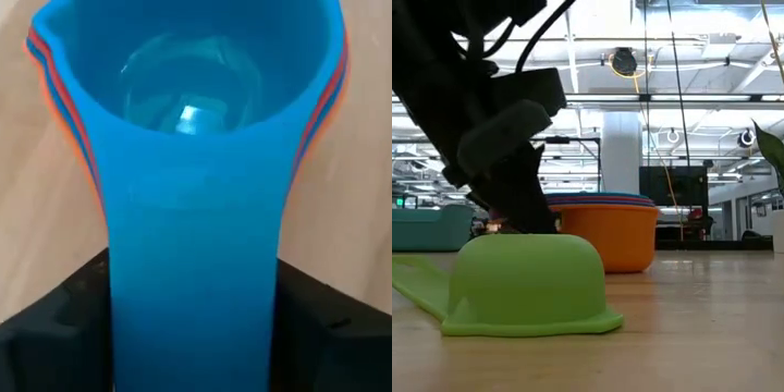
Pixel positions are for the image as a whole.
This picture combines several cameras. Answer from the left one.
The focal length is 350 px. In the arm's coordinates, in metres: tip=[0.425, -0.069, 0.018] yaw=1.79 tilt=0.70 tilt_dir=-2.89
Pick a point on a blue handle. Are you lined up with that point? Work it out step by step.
Blue handle: pixel (191, 294)
Where the gripper would land if it went straight down: (177, 260)
Gap right in the picture ≈ 0.000 m
Gap up in the picture ≈ -0.013 m
Picture right, in the arm's axes = (cos(yaw), sin(yaw)) = (cos(1.79), sin(1.79)) = (-0.217, 0.976)
Picture up, in the arm's axes = (-sin(yaw), cos(yaw)) = (-0.976, -0.217)
Move = gap right * picture right + gap up * picture up = 0.000 * (-0.217, 0.976) + (-0.013) * (-0.976, -0.217) = (0.013, 0.003) m
Goal = tip + move = (0.425, -0.069) + (0.013, 0.003) = (0.438, -0.066) m
Length of the move = sqrt(0.013^2 + 0.003^2) = 0.013 m
Lined up (within 0.02 m)? 0.013 < 0.02, so yes
